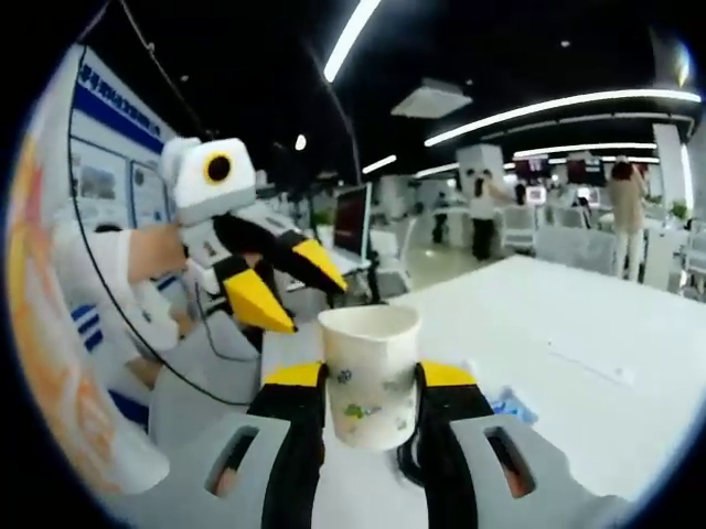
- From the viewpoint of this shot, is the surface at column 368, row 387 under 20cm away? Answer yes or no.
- Yes.
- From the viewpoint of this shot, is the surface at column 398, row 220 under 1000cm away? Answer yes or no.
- Yes.
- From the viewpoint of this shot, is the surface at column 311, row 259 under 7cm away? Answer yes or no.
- No.
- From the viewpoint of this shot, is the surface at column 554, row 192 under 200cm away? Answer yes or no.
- No.
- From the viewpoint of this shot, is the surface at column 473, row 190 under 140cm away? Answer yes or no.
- No.
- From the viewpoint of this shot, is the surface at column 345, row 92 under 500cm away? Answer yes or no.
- Yes.
